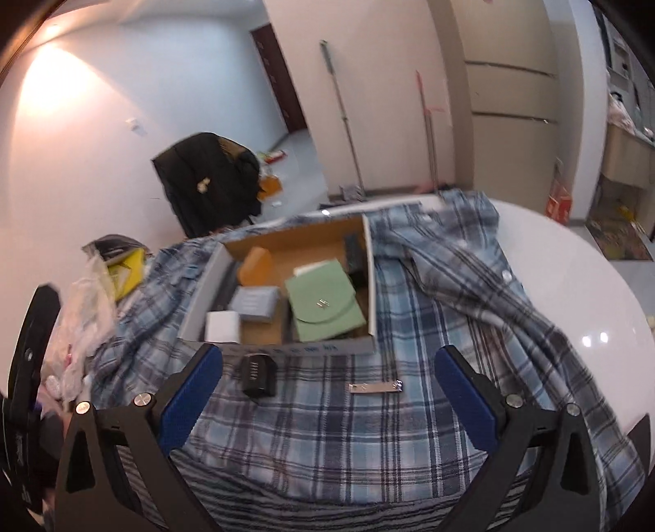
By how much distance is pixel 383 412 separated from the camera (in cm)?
20.3

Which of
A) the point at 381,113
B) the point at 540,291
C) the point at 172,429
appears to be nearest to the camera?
the point at 172,429

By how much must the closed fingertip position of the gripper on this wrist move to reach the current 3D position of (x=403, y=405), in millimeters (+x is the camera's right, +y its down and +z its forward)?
(69, 83, 70)

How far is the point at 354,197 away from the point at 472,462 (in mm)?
1790

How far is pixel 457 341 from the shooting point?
0.749 feet

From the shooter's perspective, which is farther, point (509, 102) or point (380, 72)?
point (380, 72)

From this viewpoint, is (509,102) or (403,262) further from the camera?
(509,102)

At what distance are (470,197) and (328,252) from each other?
0.240 m

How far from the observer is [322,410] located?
21.9cm

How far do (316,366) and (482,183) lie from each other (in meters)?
1.293

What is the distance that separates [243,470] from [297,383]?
114mm

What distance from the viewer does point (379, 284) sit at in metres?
0.307

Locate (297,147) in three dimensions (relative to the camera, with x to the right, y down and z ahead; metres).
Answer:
(-0.424, -1.806, 3.274)

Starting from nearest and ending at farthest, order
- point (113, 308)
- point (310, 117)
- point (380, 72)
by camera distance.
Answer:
point (113, 308) → point (380, 72) → point (310, 117)

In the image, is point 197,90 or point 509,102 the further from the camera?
point 197,90

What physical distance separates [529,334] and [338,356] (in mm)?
202

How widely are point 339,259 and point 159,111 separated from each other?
7.744 feet

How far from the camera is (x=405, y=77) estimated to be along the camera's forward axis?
3.622ft

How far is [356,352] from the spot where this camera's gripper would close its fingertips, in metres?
0.130

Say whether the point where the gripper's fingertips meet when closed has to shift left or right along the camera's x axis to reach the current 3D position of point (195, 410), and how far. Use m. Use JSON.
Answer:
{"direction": "left", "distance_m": 0.049}

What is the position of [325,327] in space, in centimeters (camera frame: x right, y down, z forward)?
(-0.1, 5.6, 25.8)

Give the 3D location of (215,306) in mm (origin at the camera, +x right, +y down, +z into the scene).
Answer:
(-160, 47, 337)

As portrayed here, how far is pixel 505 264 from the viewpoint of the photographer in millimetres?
247

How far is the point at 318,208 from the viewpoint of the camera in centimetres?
188.1

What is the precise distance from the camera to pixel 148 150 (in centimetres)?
150.0

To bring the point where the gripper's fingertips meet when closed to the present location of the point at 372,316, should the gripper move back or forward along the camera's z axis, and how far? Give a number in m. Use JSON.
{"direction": "forward", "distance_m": 0.102}

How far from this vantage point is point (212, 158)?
1.270m
